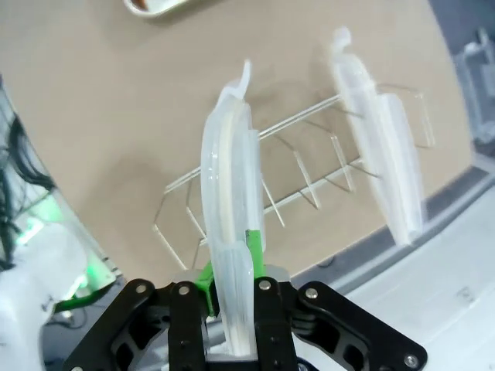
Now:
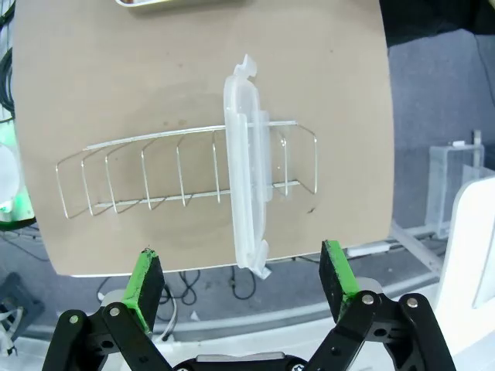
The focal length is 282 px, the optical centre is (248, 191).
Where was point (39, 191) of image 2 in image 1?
[124, 255]
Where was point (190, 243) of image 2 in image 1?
[310, 240]
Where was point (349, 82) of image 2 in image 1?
[402, 26]
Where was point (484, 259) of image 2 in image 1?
out of view
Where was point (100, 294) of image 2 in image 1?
hidden
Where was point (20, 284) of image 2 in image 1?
hidden
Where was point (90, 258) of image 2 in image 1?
hidden
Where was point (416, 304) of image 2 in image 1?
on the gripper
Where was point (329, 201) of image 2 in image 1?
[421, 148]
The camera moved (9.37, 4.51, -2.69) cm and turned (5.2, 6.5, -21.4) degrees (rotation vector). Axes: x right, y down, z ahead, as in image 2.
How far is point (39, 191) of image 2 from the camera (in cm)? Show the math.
In image 1: (124, 255)
Lens distortion: too large to triangulate
Estimated depth ≈ 36.9 cm
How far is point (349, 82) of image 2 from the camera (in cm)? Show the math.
In image 1: (402, 26)
Lens distortion: too large to triangulate
Estimated depth ≈ 37.1 cm
